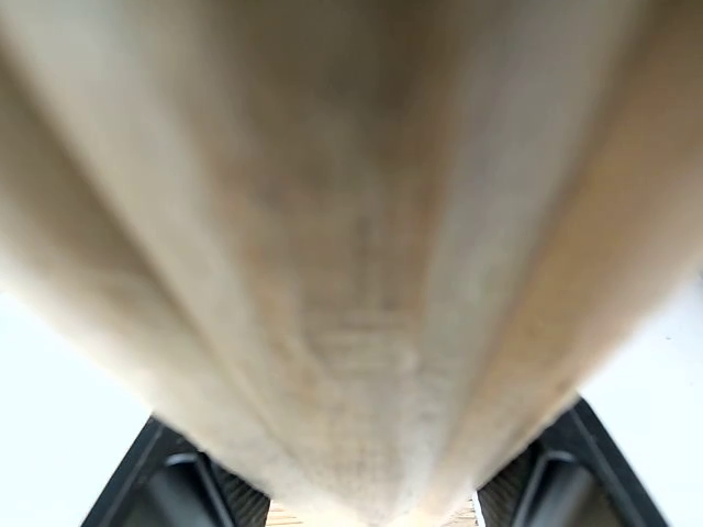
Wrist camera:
[request] Say the depth of the spot at (419,100). In centimetres, please.
[reply] ~4.3 cm
[request] distance camera the spot at (216,267)
In centimetres, please.
[reply] ~5.5 cm
[request] Distance of the spot at (107,256) from the lens? In centimetres, please.
[reply] ~6.6 cm
[request] How far is the spot at (218,232) from the spot at (216,267)? In centimetres, please.
[reply] ~0.6 cm
[request] How distant is the spot at (643,259) from the spot at (419,100)? In centimetres, please.
[reply] ~5.8 cm
